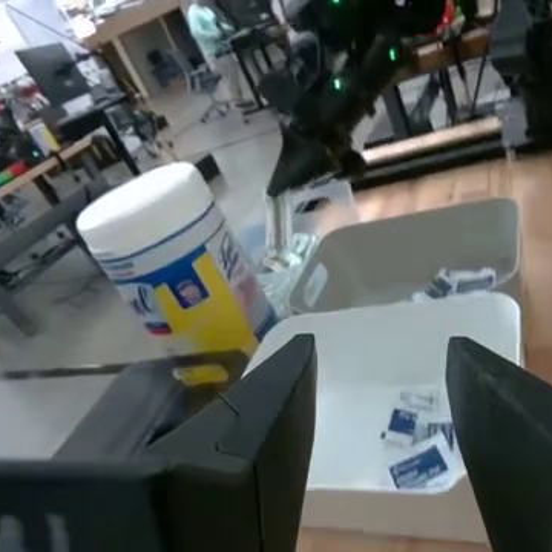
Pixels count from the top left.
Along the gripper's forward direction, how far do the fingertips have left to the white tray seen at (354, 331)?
0.253 metres
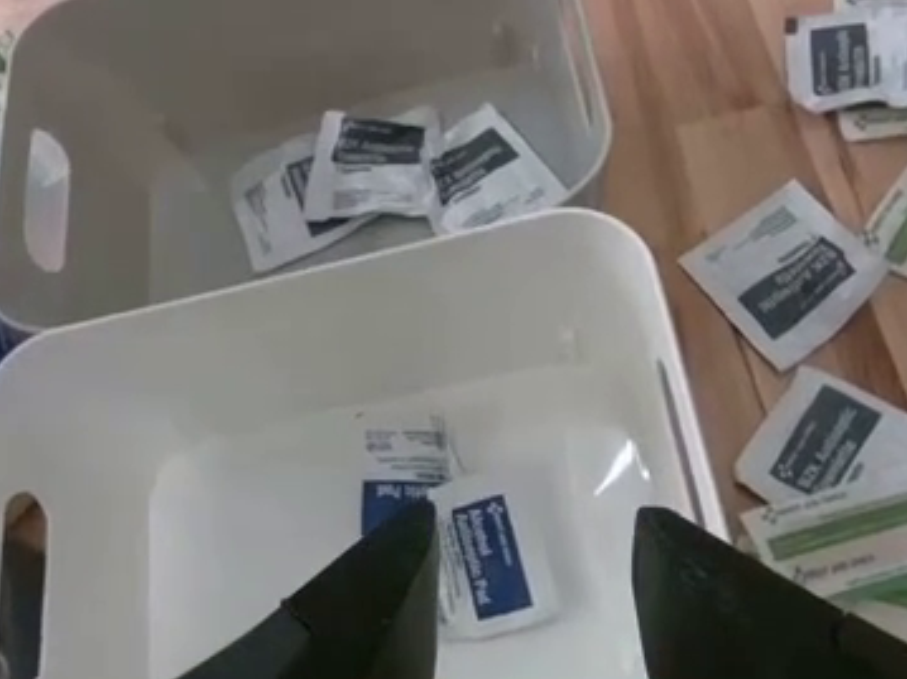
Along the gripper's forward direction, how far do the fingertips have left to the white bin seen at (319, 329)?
0.146 metres
